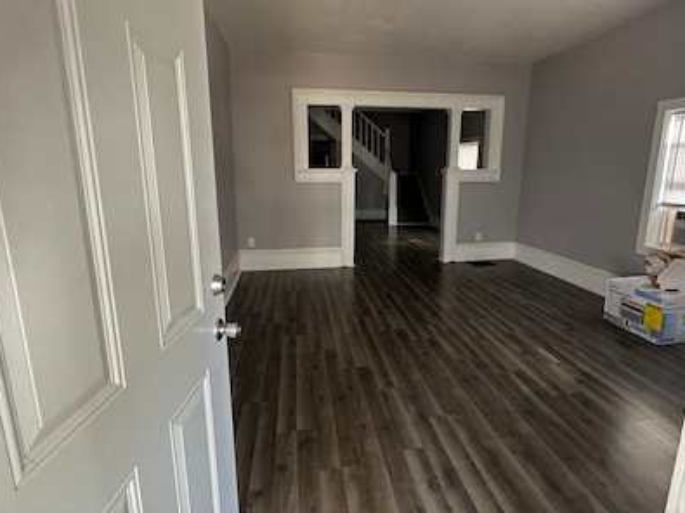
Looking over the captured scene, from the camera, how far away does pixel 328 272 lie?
501 cm

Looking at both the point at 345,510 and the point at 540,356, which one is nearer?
the point at 345,510

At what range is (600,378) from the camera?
2.58 meters

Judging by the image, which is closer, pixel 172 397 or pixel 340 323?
pixel 172 397

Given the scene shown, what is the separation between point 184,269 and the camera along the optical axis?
2.97 ft

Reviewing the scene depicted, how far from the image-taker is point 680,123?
3428mm

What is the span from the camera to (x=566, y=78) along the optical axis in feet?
15.1

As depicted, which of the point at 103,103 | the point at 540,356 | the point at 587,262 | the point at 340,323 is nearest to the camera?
the point at 103,103

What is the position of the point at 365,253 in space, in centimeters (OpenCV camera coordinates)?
(32, -4, 609)

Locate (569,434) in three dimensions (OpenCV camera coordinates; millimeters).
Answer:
(1093, 858, 2047)

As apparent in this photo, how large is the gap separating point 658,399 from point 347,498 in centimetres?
189

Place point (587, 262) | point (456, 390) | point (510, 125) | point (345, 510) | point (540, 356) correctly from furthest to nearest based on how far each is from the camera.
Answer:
point (510, 125) > point (587, 262) > point (540, 356) > point (456, 390) > point (345, 510)

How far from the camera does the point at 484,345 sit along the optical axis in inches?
119

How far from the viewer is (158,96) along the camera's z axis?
0.78 metres

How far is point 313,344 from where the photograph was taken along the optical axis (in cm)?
301

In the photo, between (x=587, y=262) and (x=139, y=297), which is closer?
(x=139, y=297)

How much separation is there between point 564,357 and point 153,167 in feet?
9.55

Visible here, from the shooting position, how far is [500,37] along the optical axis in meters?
4.15

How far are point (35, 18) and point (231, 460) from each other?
4.00 ft

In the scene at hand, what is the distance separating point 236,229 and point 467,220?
2.98 metres

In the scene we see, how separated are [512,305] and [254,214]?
3.03 meters

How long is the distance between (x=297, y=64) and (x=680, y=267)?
13.3 ft

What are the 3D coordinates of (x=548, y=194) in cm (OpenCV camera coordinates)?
(242, -72, 498)
